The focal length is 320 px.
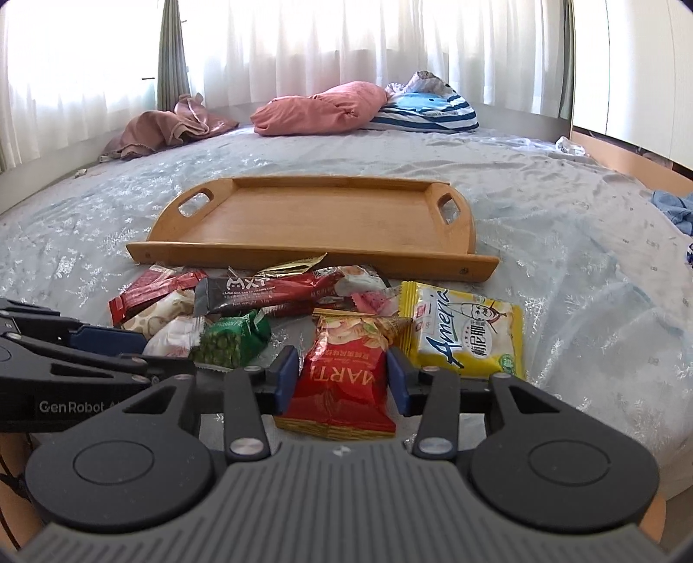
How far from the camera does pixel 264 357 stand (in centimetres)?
19.1

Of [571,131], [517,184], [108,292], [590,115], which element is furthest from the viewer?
[571,131]

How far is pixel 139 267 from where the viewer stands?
29.4 centimetres

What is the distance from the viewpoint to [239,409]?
71 mm

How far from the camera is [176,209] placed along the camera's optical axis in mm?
360

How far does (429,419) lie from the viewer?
0.221 feet

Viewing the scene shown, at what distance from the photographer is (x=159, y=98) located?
1.40 metres

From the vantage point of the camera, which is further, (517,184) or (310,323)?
(517,184)

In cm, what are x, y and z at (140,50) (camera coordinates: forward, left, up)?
(119.9, 113.2, 126.9)

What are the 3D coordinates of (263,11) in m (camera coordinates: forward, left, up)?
(1.301, 0.443, 1.471)

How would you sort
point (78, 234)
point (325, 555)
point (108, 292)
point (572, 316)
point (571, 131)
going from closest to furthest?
point (325, 555) < point (572, 316) < point (108, 292) < point (78, 234) < point (571, 131)

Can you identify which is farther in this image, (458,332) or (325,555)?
(458,332)

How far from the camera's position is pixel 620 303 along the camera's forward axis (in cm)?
20.7

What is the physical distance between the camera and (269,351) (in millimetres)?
197

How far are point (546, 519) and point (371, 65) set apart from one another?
183.3 cm

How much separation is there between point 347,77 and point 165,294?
65.75 inches

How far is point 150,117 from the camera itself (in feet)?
3.60

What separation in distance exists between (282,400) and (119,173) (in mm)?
1093

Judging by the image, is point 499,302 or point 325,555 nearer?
point 325,555

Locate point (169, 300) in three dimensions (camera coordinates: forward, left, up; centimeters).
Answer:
(21.3, 12.8, -1.7)

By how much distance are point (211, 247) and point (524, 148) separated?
3.809 feet

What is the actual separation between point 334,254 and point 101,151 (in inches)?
64.35

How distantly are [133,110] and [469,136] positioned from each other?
65.63 inches
